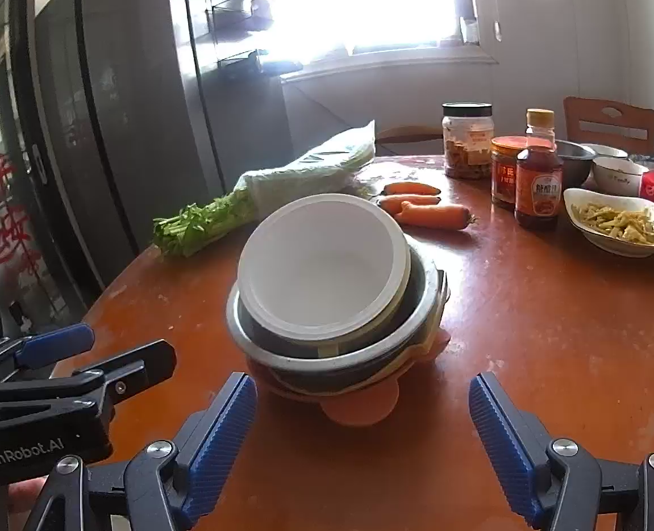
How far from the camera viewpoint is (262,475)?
0.189 meters

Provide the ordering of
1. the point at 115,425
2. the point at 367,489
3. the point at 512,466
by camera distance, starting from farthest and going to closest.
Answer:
the point at 115,425 > the point at 367,489 > the point at 512,466

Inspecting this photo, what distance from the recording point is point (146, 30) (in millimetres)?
796

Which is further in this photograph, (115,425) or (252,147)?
(252,147)

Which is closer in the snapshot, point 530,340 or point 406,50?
point 530,340

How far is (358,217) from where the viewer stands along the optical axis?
24.3 cm

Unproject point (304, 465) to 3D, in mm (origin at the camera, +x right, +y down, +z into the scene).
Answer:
(-17, 123, 192)

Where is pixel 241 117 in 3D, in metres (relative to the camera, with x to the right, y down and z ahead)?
(-0.316, -0.528, 1.156)

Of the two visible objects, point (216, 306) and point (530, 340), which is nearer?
point (530, 340)

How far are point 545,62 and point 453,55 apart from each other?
1.283 feet

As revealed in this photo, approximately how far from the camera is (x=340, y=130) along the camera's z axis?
4.830 feet

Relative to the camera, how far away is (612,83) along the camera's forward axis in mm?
956

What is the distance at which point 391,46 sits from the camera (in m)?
1.290

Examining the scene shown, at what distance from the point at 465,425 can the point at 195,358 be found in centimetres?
23.5

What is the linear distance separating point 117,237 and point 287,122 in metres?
0.898

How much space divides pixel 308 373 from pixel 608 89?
1.630 m

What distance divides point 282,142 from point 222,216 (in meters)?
1.053

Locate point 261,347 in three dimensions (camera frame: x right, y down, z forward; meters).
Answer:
(-0.041, 0.050, 0.211)

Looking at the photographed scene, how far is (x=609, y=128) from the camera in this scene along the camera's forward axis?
921mm

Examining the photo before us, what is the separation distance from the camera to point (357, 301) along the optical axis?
0.218 m

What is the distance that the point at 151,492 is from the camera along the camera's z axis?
0.059 meters

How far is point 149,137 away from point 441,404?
1.147 metres

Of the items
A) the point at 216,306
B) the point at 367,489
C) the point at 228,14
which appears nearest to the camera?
the point at 367,489
